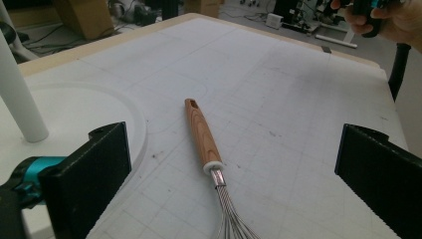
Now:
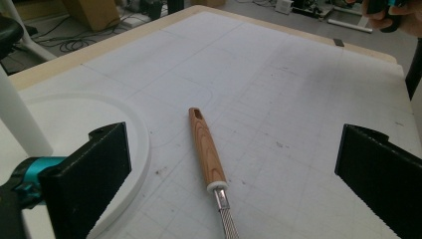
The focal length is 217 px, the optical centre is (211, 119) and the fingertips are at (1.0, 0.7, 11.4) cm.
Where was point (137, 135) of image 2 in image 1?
[134, 122]
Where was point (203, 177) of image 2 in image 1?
[200, 159]
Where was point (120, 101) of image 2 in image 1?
[117, 91]
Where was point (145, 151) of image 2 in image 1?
[142, 137]
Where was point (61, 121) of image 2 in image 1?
[58, 108]
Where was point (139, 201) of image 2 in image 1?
[136, 181]
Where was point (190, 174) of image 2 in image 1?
[186, 158]
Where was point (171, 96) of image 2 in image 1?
[167, 89]
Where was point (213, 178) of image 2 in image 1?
[209, 158]
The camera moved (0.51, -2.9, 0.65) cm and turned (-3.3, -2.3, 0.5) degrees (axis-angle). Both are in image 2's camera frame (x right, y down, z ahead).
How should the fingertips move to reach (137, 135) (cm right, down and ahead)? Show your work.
Match in image 1: (134, 122)
Lens distortion: small
Corrected for the turn = (134, 122) rotated by (3.3, 2.3, -0.5) degrees = (144, 110)
Disparity in y = 110 - 135 = -25 px
Pixels from centre = 110 - 119 = -9 px
Depth = (focal length * move down - pixels from centre * move ahead) / disparity = (217 * (-2.9) - (-9) * 0.65) / (-25) = (-629.3 - (-5.85)) / (-25) = -623.45 / (-25) = 24.9 cm
Right of the camera = (x - centre x) * depth / focal length = (137 - 211) * 24.9 / 217 = -8.5 cm
Down from the camera = (y - centre y) * depth / focal length = (135 - 119) * 24.9 / 217 = 1.8 cm
From the fingertips = (right, down, depth) - fingertips = (-8.5, 1.8, 24.9) - (1.0, 0.7, 11.4) = (-9.5, 1.1, 13.5) cm
Between the fingers? no
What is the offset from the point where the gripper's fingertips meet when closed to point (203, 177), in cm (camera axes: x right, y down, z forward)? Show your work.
Match in image 1: (200, 159)
Lens distortion: small
Corrected for the turn = (200, 159) rotated by (3.3, 2.3, -0.5) degrees = (209, 146)
Disparity in y = 146 - 177 = -31 px
Pixels from centre = 146 - 119 = 27 px
Depth = (focal length * move down - pixels from centre * move ahead) / disparity = (217 * (-2.9) - 27 * 0.65) / (-31) = (-629.3 - 17.55) / (-31) = -646.85 / (-31) = 20.9 cm
Right of the camera = (x - centre x) * depth / focal length = (203 - 211) * 20.9 / 217 = -0.8 cm
Down from the camera = (y - centre y) * depth / focal length = (177 - 119) * 20.9 / 217 = 5.6 cm
From the fingertips = (right, down, depth) - fingertips = (-0.8, 5.6, 20.9) - (1.0, 0.7, 11.4) = (-1.8, 4.9, 9.5) cm
Between the fingers? no
